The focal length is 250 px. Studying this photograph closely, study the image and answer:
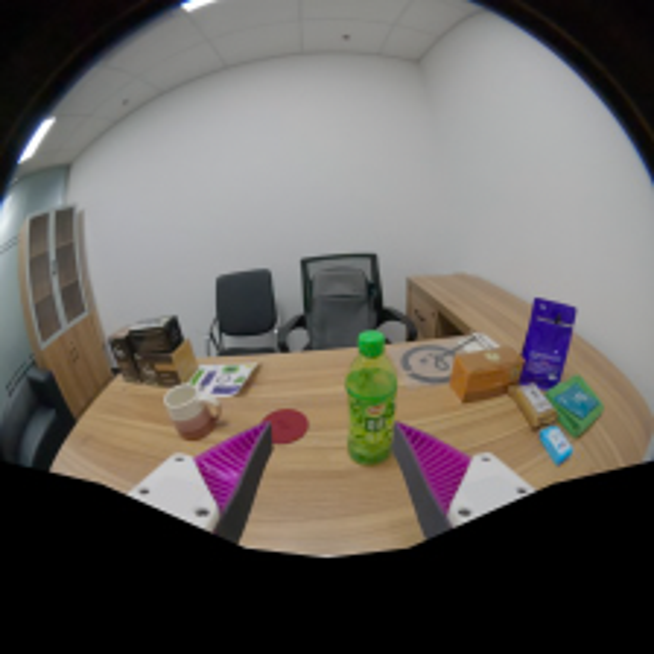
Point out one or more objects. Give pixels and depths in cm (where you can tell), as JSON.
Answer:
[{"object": "wooden cabinet", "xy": [59, 308]}, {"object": "orange snack packet", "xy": [486, 375], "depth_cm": 39.6}, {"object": "tall blue-purple bag", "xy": [550, 340]}, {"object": "white round plate", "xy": [436, 360], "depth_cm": 57.7}, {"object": "teal packet", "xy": [576, 410]}, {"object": "small pinkish cup", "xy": [191, 416], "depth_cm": 37.6}]

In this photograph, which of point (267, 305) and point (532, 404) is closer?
point (532, 404)

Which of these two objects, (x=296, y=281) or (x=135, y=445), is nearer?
(x=135, y=445)

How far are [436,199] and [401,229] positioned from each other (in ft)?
1.159

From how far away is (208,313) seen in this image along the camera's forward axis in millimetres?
1818

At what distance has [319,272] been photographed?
1.250 m

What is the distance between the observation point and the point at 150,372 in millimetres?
530

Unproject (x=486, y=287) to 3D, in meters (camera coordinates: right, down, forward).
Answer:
(0.797, -0.192, 1.104)

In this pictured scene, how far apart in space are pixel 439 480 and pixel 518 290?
1.229 m

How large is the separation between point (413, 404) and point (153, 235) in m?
2.074

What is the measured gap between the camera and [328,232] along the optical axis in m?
1.614

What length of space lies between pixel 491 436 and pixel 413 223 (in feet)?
5.149

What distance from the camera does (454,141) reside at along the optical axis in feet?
3.788

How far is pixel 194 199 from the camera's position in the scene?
1476 mm

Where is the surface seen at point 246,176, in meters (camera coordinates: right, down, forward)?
(-0.552, -1.003, 1.442)

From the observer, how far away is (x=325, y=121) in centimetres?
129.3

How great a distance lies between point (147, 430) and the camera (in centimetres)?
39.7

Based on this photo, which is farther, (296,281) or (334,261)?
(296,281)
